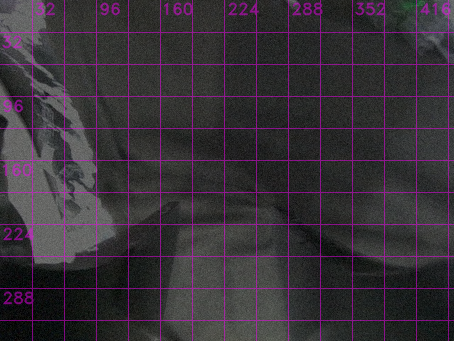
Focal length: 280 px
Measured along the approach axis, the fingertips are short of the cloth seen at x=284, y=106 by 1.5 centimetres.
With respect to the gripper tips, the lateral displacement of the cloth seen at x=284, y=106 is 2.5 centimetres to the right.
